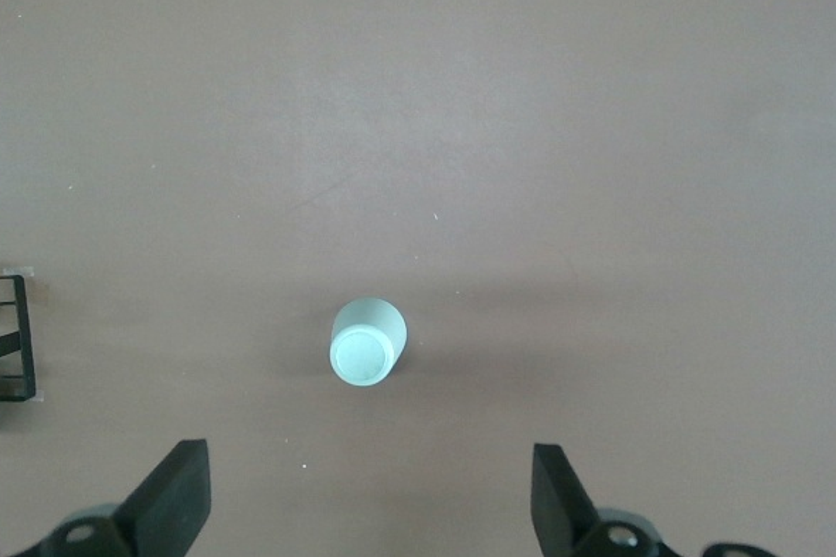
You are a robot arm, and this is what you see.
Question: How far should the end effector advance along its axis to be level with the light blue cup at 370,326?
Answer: 30.7 cm

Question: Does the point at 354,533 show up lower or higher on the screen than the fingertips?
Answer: lower

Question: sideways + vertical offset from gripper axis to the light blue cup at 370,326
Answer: 2.3 cm left, then 3.6 cm down

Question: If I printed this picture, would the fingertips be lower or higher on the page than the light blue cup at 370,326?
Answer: lower

